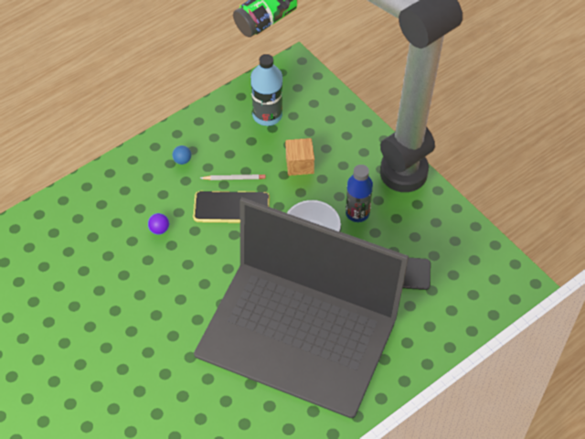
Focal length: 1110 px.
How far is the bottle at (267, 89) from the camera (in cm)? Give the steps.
Physical span ≈ 6.3 cm
Opposite edges: (251, 89), (281, 89)
Apparent span = 281 - 251 = 30 px
Depth = focal length × physical span / apparent span = 1110 × 6.3 / 30 = 233.1 cm
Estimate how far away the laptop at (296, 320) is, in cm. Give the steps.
Physical span ≈ 31.5 cm
Opposite edges: (273, 388), (329, 227)
Apparent span = √((329 - 273)² + (388 - 227)²) = 170 px
Depth = focal length × physical span / apparent span = 1110 × 31.5 / 170 = 205.7 cm
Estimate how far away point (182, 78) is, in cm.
368.1
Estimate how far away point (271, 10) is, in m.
2.390
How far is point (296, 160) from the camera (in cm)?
227.5
